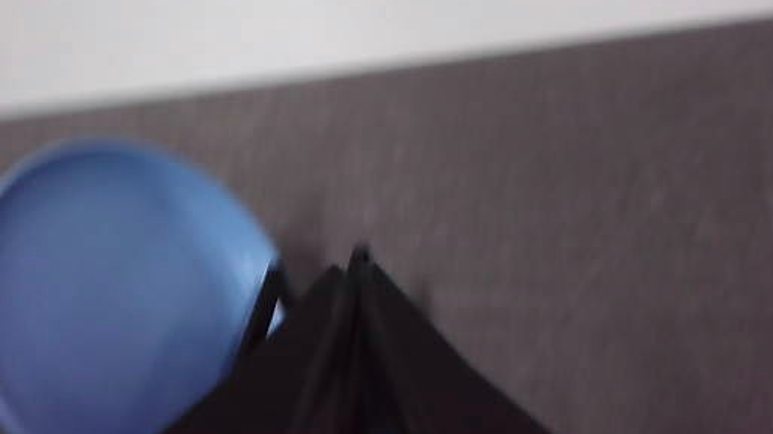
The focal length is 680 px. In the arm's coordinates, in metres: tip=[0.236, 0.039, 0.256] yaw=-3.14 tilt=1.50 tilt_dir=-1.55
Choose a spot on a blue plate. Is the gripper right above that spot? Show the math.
Blue plate: pixel (113, 299)
Spot straight below the gripper: below the picture
Offset right in the picture: about -0.158 m
Offset up in the picture: about 0.181 m
Picture right, in the arm's axes = (cos(yaw), sin(yaw)) = (cos(-3.14), sin(-3.14)) = (-1.000, -0.002)
Picture up, in the arm's axes = (-sin(yaw), cos(yaw)) = (0.002, -1.000)
Move = offset right * picture right + offset up * picture up = -0.158 * (-1.000, -0.002) + 0.181 * (0.002, -1.000) = (0.158, -0.181) m
New position = tip + move = (0.236, 0.039) + (0.158, -0.181) = (0.394, -0.142) m
Distance to move = sqrt(0.158^2 + (-0.181)^2) = 0.240 m
Lined up (within 0.02 m)? 0.240 >= 0.02, so no
